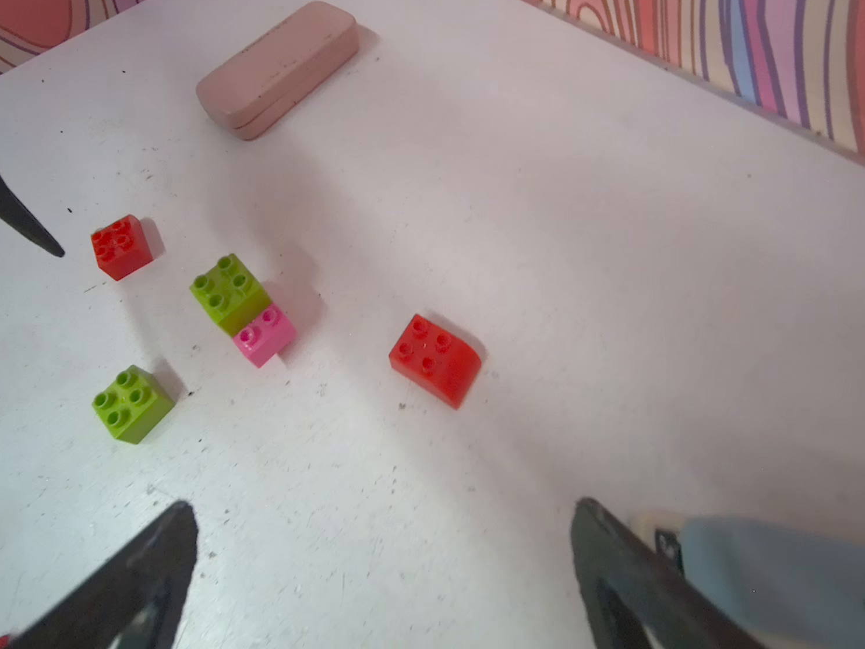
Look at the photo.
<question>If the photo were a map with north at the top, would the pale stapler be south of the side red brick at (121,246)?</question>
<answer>Yes</answer>
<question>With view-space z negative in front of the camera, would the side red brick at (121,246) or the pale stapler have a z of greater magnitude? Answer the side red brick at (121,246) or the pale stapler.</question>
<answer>The side red brick</answer>
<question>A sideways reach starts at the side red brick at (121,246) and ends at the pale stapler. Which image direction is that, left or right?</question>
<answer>Right</answer>
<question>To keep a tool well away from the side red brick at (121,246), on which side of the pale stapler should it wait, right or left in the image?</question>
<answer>Right</answer>
